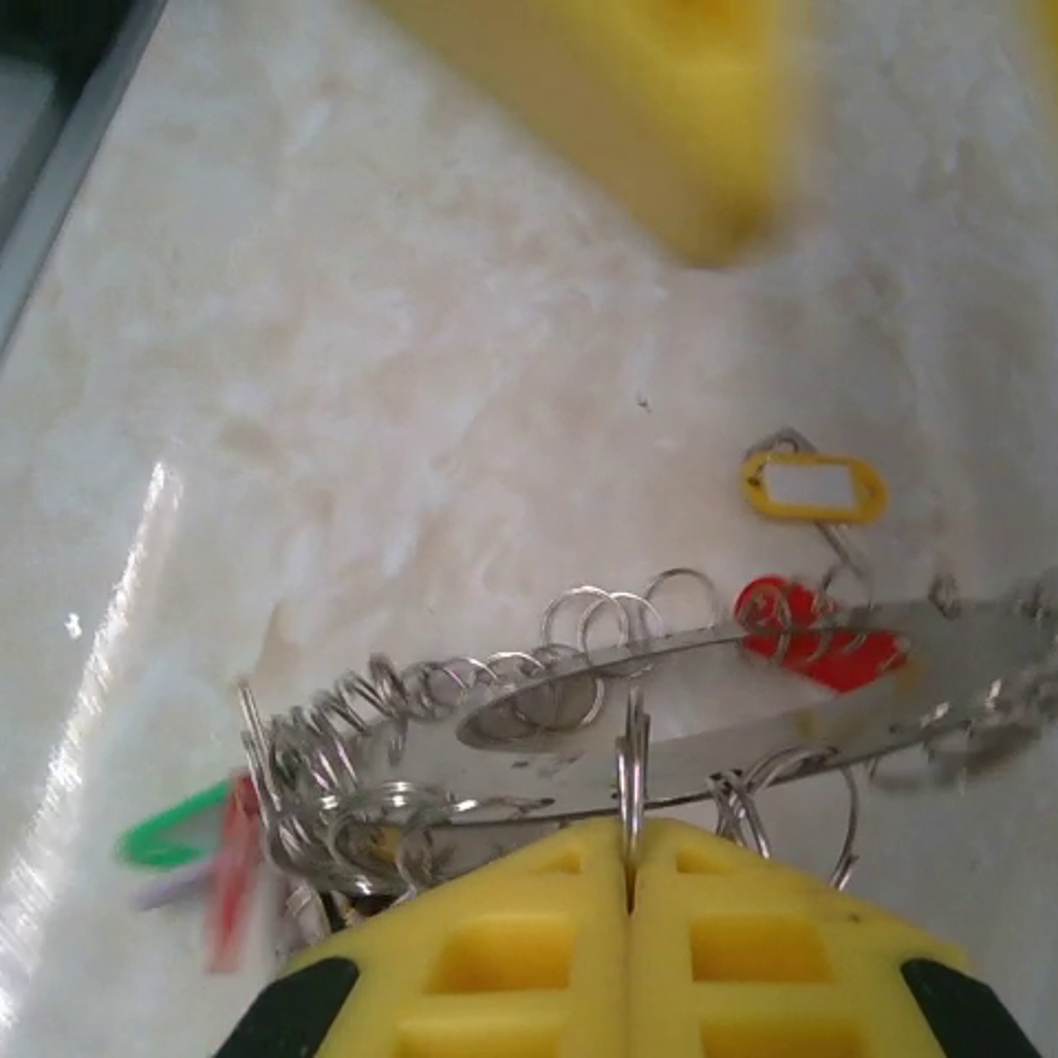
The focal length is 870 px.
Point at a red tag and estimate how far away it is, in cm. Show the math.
Position in the image: (239, 854)
Endpoints: (223, 970), (249, 775)
Size in pixels = sqrt((249 - 223)^2 + (970 - 775)^2) = 197 px
True size: about 4.1 cm
Distance from the camera = focal length * true size / size in pixels = 870 * 4.1 / 197 = 18.1 cm
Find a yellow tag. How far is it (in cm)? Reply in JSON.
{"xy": [807, 486], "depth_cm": 26.9}
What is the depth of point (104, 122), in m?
0.269
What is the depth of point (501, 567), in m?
0.238
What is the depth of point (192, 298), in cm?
25.0
